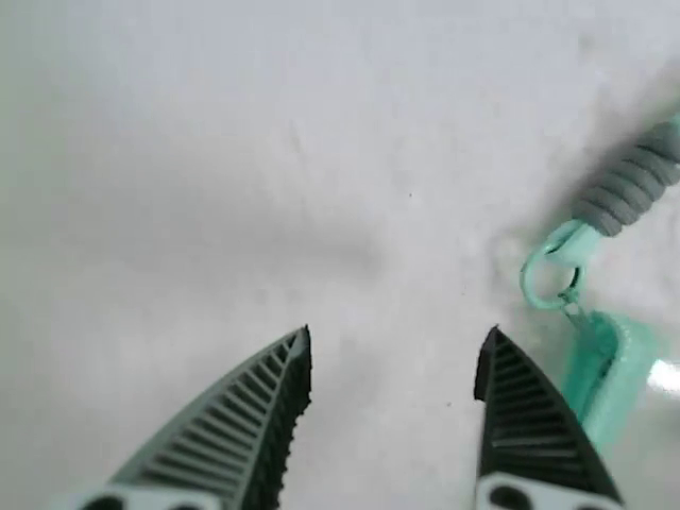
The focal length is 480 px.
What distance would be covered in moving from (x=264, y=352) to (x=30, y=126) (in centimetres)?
11.1

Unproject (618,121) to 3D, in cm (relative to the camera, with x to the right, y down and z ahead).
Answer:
(8.6, -4.2, 14.9)

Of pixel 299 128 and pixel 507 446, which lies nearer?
pixel 507 446

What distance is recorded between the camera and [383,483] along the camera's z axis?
0.582 feet

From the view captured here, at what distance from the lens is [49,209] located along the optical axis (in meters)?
0.160

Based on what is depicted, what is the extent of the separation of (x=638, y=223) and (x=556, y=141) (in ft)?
0.126

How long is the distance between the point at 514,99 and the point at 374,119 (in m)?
0.043

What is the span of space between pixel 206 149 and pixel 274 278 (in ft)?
0.156

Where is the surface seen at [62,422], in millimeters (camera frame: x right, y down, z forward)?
(-101, 60, 175)

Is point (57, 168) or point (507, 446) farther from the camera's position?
point (57, 168)

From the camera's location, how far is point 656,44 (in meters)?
0.144

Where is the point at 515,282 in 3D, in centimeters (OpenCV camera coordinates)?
(5.9, 0.8, 16.1)

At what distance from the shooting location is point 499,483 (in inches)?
2.92

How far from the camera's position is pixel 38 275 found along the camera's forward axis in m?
0.164

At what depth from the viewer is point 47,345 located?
0.169 m

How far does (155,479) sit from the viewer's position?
79 millimetres

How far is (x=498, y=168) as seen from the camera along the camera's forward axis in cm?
15.3

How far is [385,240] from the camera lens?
159mm

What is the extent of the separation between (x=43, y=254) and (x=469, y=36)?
155 millimetres

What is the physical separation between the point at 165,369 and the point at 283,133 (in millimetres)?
92
